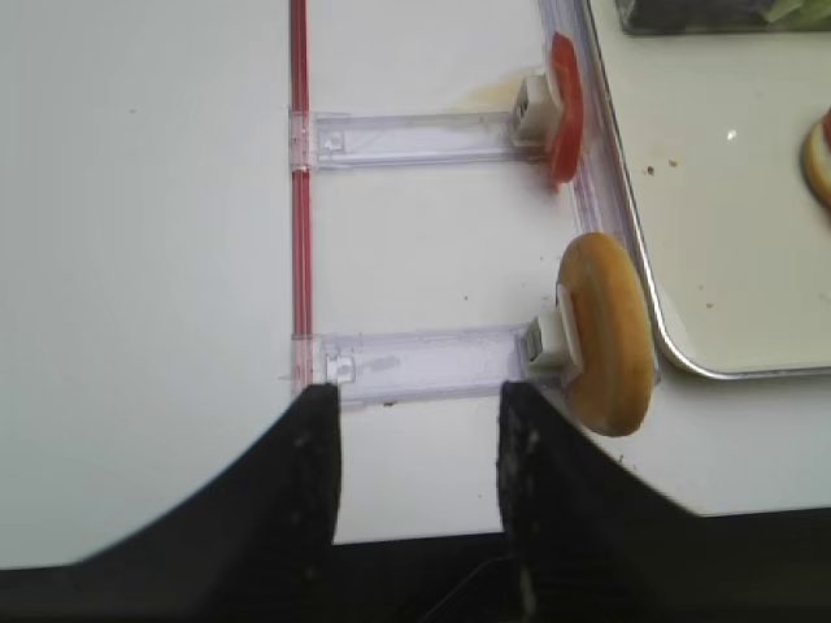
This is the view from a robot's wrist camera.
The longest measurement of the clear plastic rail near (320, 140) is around 13 centimetres.
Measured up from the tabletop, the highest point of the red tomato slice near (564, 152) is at 6 centimetres.
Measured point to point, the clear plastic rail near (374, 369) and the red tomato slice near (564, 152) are 15 centimetres apart.
